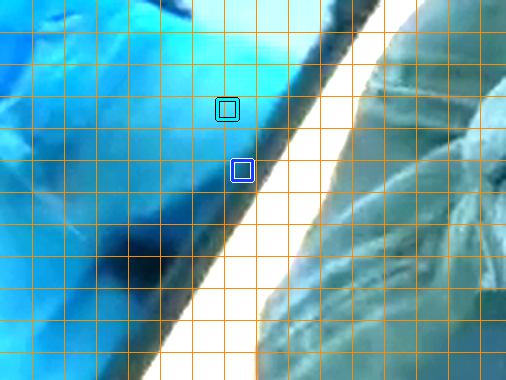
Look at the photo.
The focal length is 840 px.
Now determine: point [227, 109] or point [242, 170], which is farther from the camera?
point [227, 109]
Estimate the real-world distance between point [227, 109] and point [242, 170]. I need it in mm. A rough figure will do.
around 289 mm
